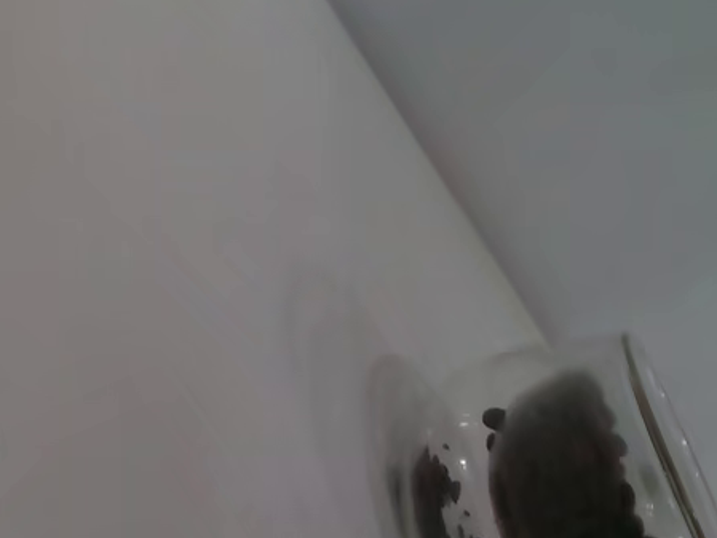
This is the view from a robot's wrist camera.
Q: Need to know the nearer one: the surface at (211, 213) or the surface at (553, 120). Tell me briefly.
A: Closer: the surface at (211, 213)
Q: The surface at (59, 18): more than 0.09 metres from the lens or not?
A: yes
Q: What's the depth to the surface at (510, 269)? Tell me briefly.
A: 0.584 metres from the camera.
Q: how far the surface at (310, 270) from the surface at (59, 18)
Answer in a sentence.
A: They're about 0.111 metres apart.
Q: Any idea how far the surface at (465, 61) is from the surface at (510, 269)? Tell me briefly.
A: approx 0.154 metres
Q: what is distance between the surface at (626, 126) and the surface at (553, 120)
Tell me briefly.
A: Close to 0.039 metres.
